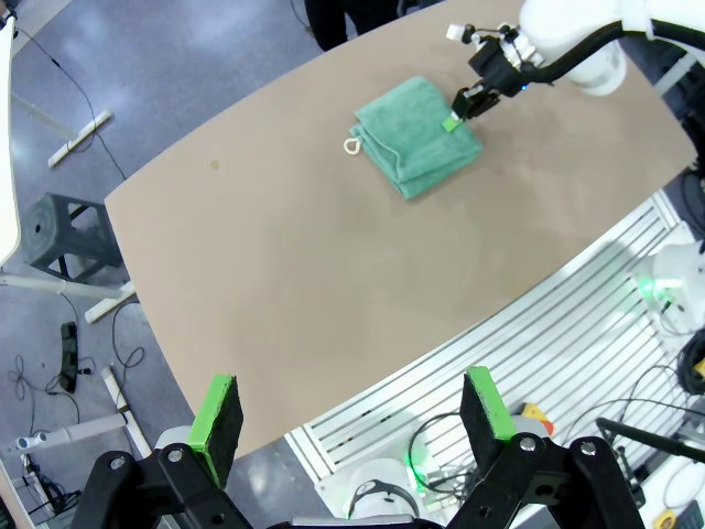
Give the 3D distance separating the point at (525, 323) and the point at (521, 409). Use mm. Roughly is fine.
179

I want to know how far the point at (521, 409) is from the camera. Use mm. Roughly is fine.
741

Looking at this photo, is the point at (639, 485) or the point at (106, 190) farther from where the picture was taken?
point at (106, 190)

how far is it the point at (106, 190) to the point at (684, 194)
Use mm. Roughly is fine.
2927

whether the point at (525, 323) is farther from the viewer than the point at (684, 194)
no

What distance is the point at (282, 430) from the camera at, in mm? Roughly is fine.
639

